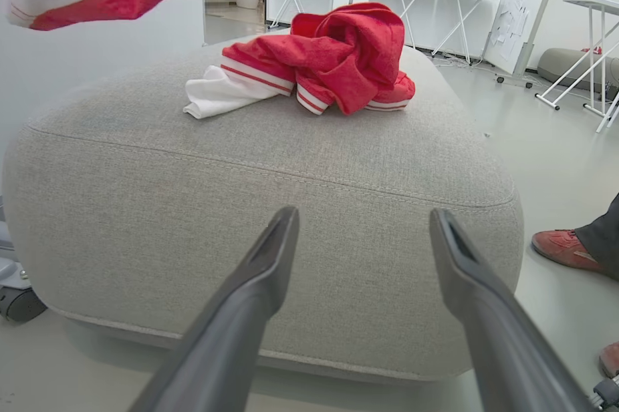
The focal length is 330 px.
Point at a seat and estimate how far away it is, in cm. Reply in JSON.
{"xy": [261, 170], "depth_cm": 28.8}
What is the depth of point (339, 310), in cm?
31.5
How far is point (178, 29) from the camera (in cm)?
102.3
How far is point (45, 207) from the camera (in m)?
0.29
